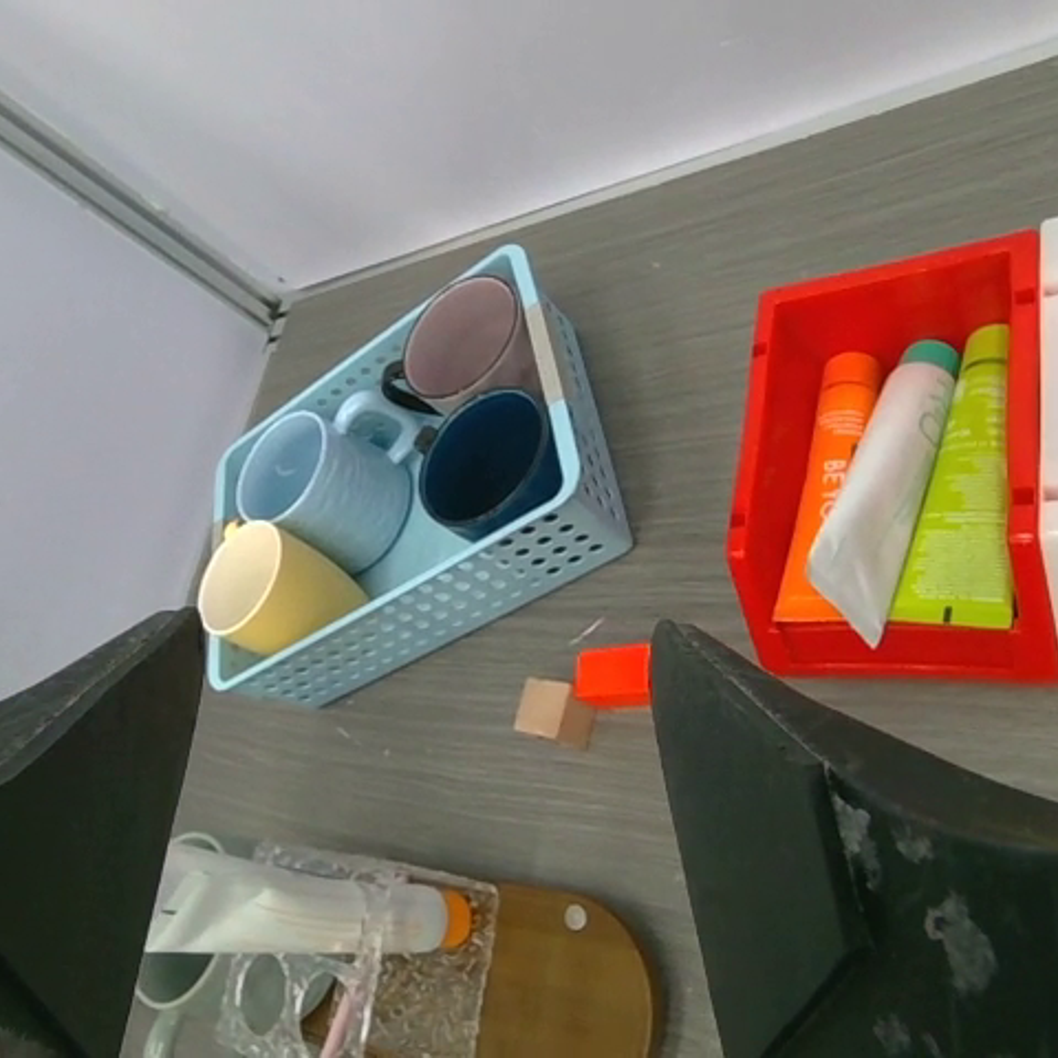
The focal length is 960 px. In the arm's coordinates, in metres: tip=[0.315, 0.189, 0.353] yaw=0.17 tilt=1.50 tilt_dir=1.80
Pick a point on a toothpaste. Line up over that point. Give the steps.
Toothpaste: at (889, 472)
Spot straight below the gripper: (1001, 955)
Gap right in the image ≈ 0.026 m (measured in the arm's xy plane; from this camera angle, the point appears left of the landing spot)
Gap up in the image ≈ 0.183 m
Image right, in the arm's axes = (cos(yaw), sin(yaw)) = (cos(0.17), sin(0.17)) = (0.986, 0.169)
Image up, in the arm's axes = (-sin(yaw), cos(yaw)) = (-0.169, 0.986)
Move = gap right × image right + gap up × image up = 0.026 × (0.986, 0.169) + 0.183 × (-0.169, 0.986) = (-0.005, 0.185) m
New position = tip + move = (0.315, 0.189) + (-0.005, 0.185) = (0.310, 0.374) m
Distance to move = √((-0.005)² + 0.185²) = 0.185 m
Lined up already (within 0.02 m)? 0.185 ≥ 0.02, so no
